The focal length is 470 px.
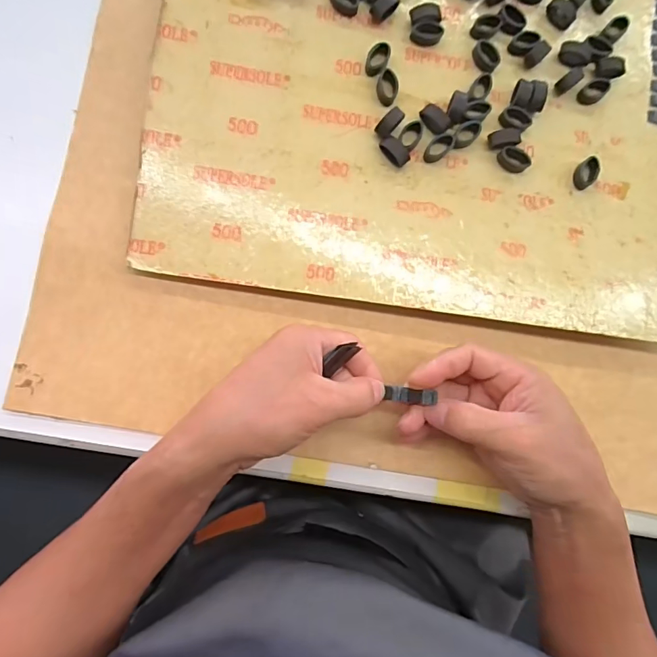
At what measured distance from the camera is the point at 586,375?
34.4 cm

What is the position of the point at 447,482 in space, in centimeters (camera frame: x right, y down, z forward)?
(8.3, 10.7, 32.5)

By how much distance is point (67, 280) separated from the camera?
12.29 inches

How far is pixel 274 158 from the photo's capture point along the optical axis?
1.039 feet

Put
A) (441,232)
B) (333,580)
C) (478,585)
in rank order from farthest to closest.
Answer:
(478,585), (441,232), (333,580)

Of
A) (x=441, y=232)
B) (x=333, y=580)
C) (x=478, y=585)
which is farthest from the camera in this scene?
(x=478, y=585)

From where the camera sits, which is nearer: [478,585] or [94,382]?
[94,382]

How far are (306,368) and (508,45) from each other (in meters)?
0.28

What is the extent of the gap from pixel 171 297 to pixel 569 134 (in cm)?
30.6

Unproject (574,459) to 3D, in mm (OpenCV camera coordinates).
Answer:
(140, 75, 266)

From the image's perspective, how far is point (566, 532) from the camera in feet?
0.94

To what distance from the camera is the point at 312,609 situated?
27.6 cm

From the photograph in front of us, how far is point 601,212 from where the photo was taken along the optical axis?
1.096 feet

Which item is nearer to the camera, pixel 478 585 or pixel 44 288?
pixel 44 288

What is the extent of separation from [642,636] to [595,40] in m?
0.41

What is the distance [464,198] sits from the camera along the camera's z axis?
0.33 metres

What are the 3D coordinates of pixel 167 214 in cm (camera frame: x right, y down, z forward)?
(-10.7, -7.6, 31.0)

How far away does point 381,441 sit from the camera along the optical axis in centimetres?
32.4

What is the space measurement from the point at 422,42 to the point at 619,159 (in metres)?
0.17

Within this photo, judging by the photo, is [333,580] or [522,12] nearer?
[333,580]

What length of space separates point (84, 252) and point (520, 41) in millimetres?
339

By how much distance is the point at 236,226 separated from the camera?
31.4cm

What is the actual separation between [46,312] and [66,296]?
0.02 meters
